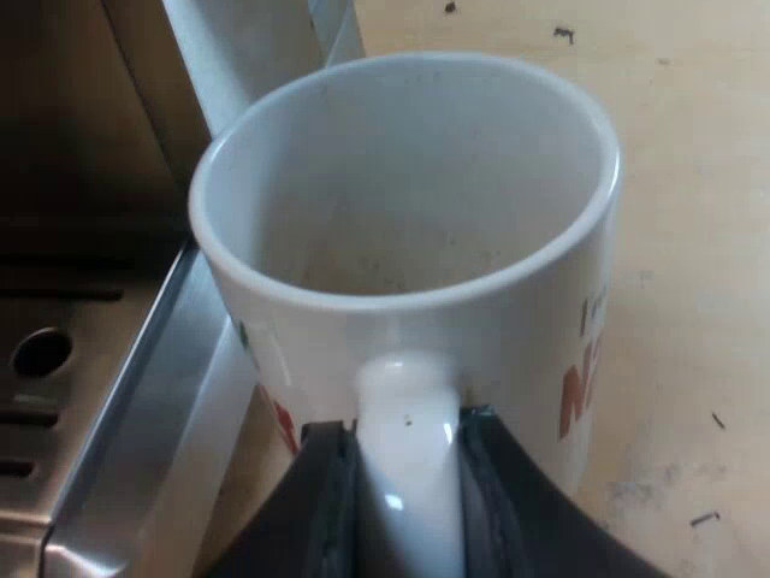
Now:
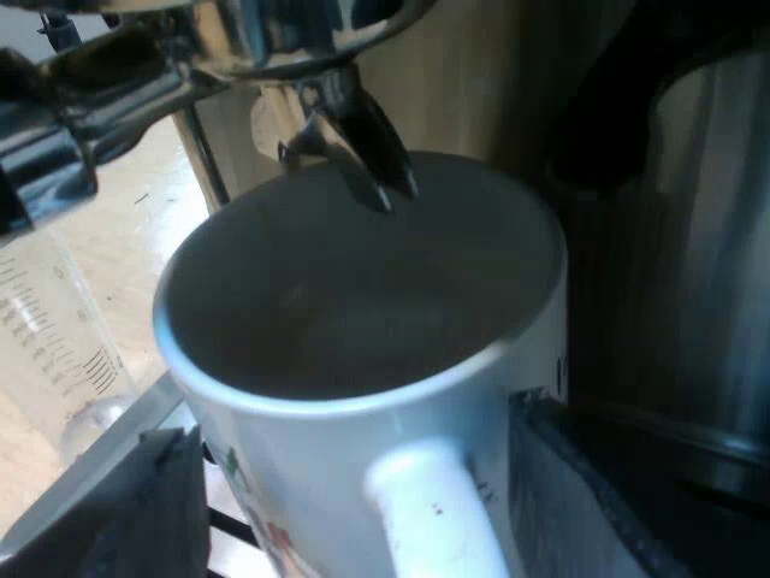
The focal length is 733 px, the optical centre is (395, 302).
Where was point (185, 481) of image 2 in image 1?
on the gripper
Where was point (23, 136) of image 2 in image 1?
out of view
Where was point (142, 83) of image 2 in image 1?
out of view
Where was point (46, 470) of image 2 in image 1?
out of view
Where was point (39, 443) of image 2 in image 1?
out of view
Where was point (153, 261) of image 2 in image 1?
out of view
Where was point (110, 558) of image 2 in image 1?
on the gripper
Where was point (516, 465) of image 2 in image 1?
on the gripper
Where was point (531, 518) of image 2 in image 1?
on the gripper
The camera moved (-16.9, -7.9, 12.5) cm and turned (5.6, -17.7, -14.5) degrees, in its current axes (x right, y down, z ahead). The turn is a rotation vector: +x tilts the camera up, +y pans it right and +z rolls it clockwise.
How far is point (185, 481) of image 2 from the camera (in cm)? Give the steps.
Match in image 1: it moves with the camera, so can't triangulate
Depth by eye ~ 10.4 cm
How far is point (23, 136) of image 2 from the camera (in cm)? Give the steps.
Match in image 1: out of view, so can't triangulate
Depth by eye ~ 10.9 cm
